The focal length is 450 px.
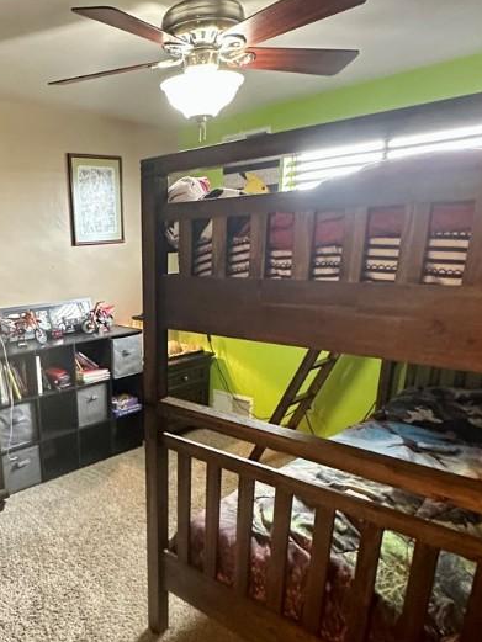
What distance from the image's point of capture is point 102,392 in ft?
9.97

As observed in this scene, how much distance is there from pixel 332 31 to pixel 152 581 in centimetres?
233

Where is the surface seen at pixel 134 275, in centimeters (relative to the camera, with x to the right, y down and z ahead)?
(-87, -36, 367)

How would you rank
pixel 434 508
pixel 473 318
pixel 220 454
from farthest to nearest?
pixel 434 508 → pixel 220 454 → pixel 473 318

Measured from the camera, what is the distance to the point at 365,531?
1.13 m

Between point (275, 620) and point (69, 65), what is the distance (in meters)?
2.46

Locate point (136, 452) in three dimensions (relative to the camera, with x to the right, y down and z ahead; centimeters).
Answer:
(-77, 97, 323)

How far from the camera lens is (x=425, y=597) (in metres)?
1.08

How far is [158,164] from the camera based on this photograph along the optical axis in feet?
4.44

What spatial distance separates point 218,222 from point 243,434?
0.60 meters

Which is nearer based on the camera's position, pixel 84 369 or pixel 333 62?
pixel 333 62

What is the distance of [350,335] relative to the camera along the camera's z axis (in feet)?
3.42

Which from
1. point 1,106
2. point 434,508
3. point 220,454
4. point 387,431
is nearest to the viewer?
point 220,454

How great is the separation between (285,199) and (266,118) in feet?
7.98

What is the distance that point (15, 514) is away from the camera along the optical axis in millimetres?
2410

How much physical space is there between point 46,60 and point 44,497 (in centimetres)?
234

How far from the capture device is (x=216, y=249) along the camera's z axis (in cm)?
124

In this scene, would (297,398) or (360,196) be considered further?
(297,398)

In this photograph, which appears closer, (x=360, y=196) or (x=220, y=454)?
(x=360, y=196)

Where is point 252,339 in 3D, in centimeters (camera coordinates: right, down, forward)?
(3, 5, 119)

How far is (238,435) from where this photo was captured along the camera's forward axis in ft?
4.34

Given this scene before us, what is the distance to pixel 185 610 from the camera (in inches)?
73.3

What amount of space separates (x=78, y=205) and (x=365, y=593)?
297 centimetres
